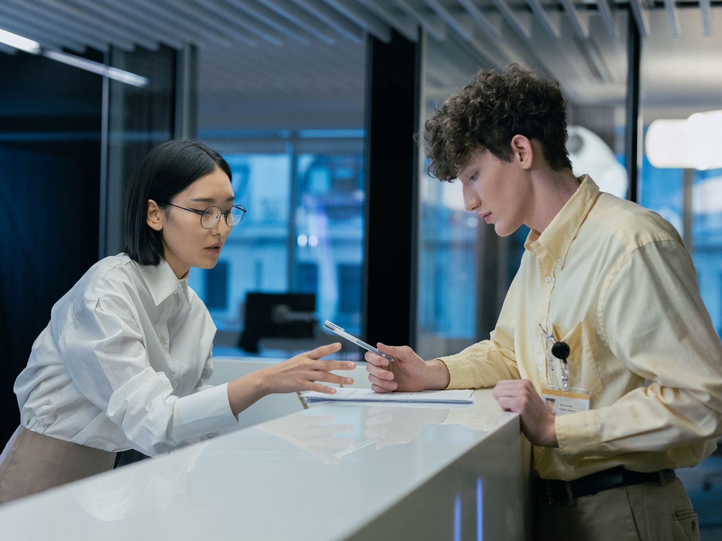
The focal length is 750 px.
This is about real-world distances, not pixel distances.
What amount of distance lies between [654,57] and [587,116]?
584 mm

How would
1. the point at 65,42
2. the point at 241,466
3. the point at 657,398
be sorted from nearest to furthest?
the point at 241,466 < the point at 657,398 < the point at 65,42

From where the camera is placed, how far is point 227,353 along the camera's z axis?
1085cm

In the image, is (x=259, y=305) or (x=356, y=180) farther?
(x=356, y=180)

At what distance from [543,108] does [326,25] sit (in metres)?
3.66

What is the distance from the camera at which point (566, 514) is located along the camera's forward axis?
176 centimetres

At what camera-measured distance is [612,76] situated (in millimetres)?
5227

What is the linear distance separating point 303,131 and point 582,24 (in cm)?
657

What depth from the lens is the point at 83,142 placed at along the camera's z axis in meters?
5.88

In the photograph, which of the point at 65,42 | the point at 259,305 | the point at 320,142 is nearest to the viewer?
the point at 65,42

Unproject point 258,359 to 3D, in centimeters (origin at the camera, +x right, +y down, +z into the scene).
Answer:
(-38, 33, 280)

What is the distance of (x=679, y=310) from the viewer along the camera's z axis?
1.48 metres

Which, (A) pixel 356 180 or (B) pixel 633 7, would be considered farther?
(A) pixel 356 180

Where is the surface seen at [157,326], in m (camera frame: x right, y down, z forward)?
(-0.57, 0.16, 2.11)

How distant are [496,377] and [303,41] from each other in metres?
4.03

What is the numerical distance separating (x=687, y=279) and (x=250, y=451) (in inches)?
38.0

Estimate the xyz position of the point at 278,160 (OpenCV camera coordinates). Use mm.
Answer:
(-1289, -1732, 11849)

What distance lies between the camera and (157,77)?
5929 millimetres

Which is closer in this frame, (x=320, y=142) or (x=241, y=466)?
(x=241, y=466)

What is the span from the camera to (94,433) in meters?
1.95

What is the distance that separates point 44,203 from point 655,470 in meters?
5.34

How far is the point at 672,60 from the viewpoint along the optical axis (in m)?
5.13

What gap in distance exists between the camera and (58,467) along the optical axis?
76.4 inches
